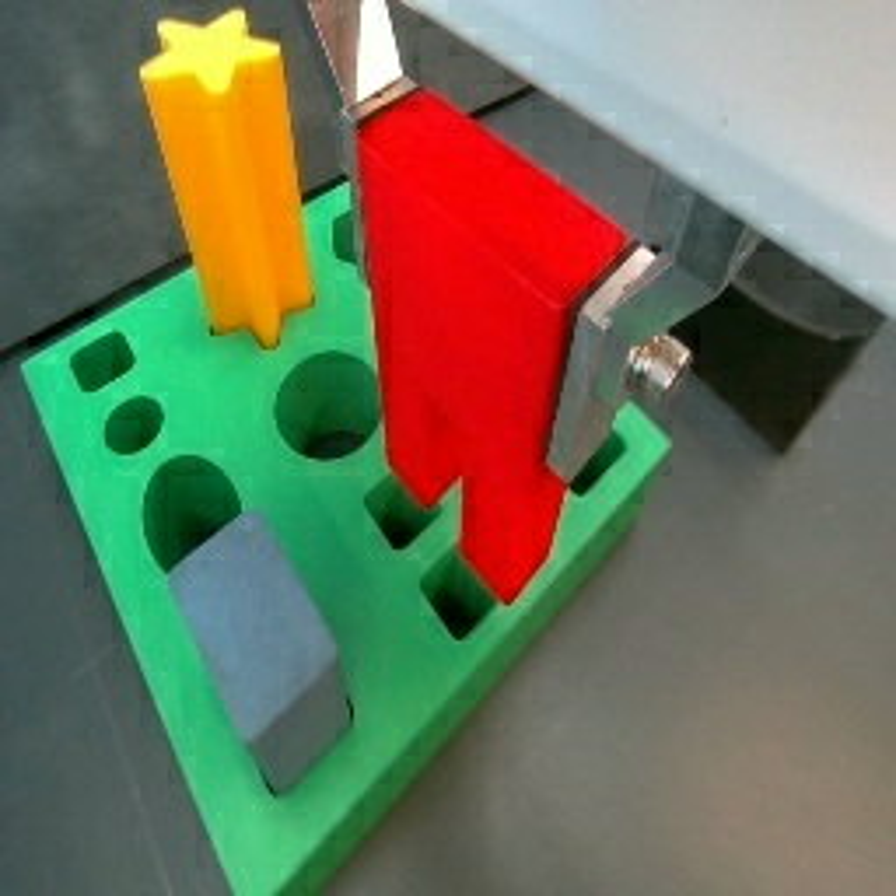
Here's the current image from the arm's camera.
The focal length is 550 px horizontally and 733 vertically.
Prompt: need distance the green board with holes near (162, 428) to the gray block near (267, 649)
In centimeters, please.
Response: 13.7 cm

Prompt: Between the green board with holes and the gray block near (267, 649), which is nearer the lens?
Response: the gray block

